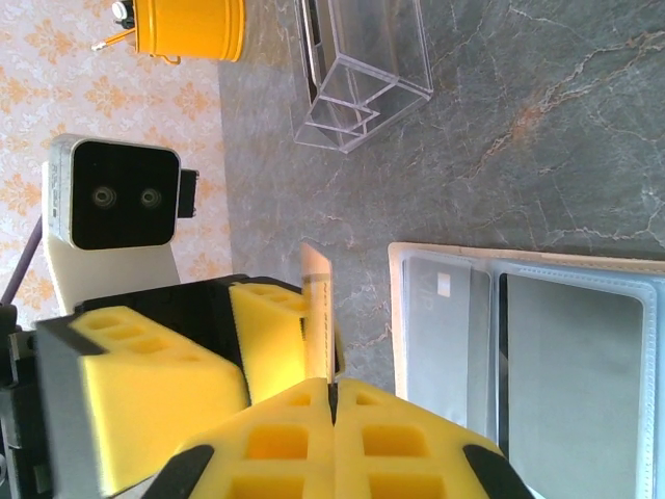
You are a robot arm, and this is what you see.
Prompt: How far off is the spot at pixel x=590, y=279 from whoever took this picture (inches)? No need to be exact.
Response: Somewhere near 5 inches.

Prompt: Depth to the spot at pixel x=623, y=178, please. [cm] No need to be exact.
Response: The depth is 13 centimetres.

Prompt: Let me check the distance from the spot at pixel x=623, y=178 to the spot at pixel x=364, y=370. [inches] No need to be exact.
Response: Just about 8 inches.

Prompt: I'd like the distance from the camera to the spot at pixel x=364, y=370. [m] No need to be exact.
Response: Estimated at 0.30 metres.

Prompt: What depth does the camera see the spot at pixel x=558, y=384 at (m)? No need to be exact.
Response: 0.15 metres or so.

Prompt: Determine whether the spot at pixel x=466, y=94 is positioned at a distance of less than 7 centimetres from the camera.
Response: no

